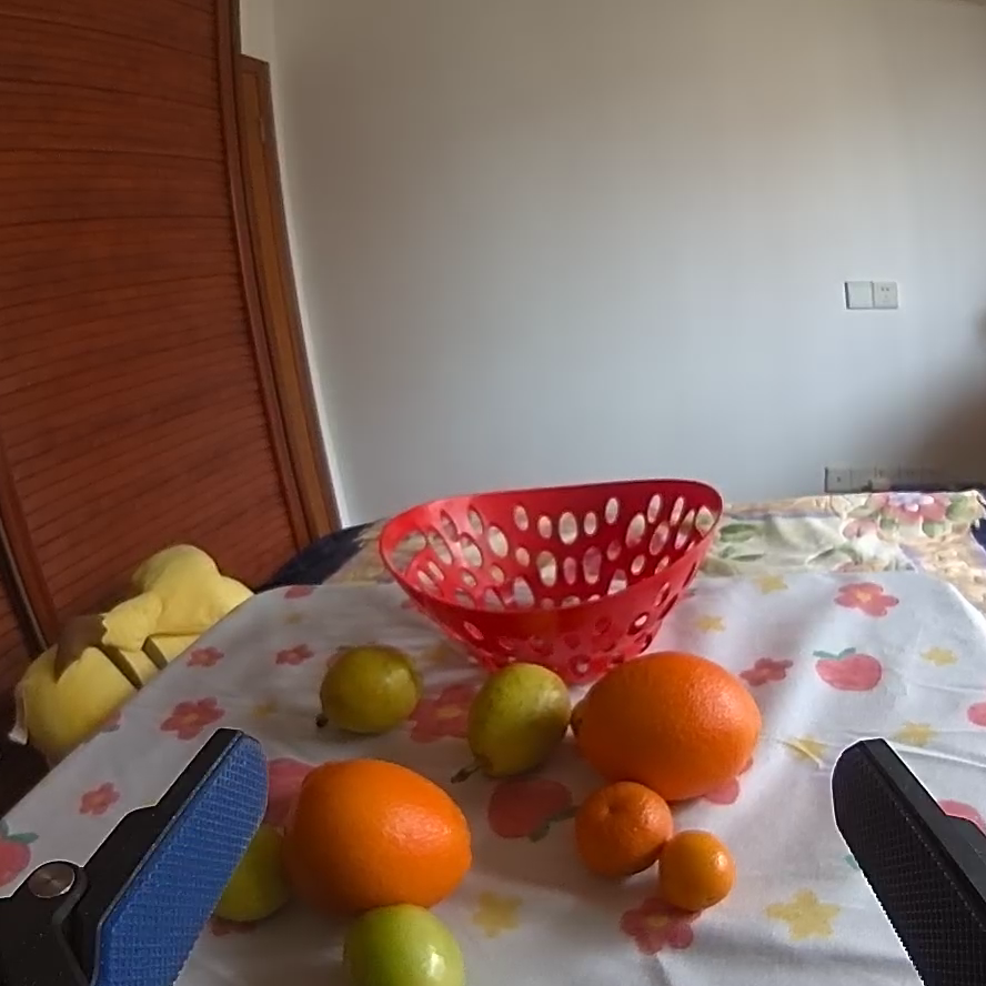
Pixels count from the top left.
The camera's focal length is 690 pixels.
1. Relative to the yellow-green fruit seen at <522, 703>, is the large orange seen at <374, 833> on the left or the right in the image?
left
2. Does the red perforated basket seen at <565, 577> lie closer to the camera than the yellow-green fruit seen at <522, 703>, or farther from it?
farther
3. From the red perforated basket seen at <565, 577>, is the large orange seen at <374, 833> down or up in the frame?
down
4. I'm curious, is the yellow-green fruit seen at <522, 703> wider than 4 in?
no
